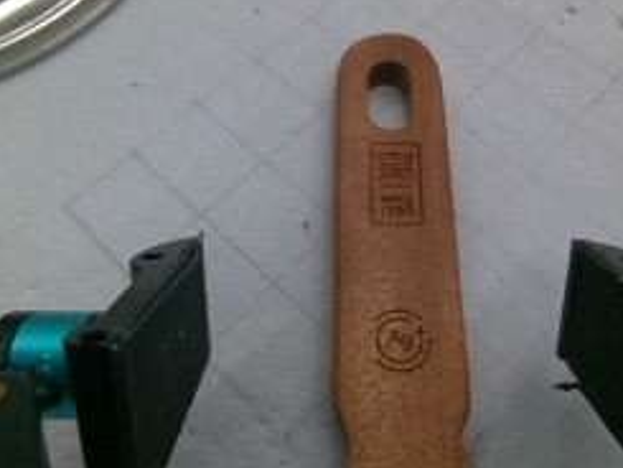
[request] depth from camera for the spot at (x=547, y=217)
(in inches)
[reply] Approximately 4.7 in
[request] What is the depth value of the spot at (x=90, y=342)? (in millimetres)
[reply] Approximately 64 mm
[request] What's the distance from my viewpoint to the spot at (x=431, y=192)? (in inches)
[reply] Approximately 4.5 in
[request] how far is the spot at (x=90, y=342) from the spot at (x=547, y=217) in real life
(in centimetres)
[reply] Approximately 9.7 cm
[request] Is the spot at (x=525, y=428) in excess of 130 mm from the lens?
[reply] No
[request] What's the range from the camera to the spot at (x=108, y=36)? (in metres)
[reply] Approximately 0.148 m
